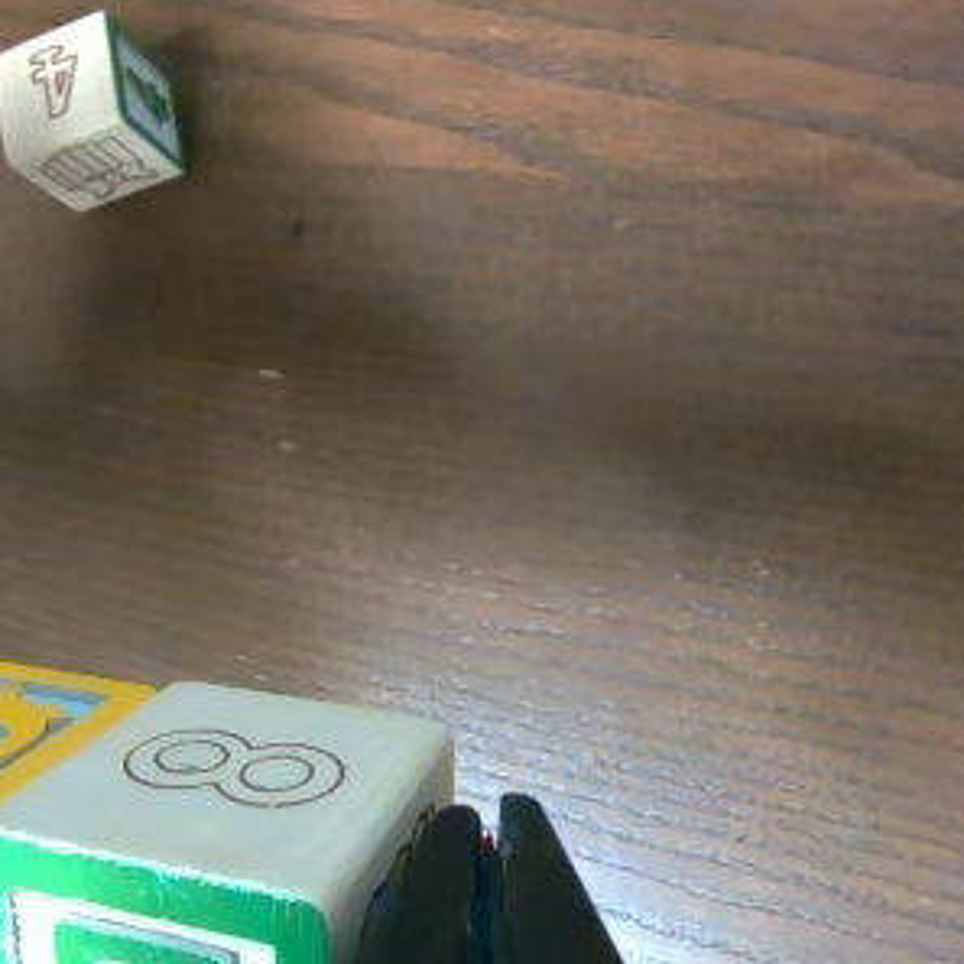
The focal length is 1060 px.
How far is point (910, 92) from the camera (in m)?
0.213
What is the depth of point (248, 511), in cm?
23.8
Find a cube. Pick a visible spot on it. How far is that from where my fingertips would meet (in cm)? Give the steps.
Where the fingertips would meet: at (455, 891), depth ≈ 9.5 cm
Cube: at (89, 115), depth ≈ 22.9 cm
Ahead = object depth − fingertip depth = 22.9 − 9.5 = 13.4 cm
Right of the fingertips ≈ -8.0 cm
Down from the fingertips ≈ -12.0 cm
Distance = √(ahead² + right² + down²) = √(13.4² + (-8.0)² + (-12.0)²) = 19.7 cm
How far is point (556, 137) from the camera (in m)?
0.232
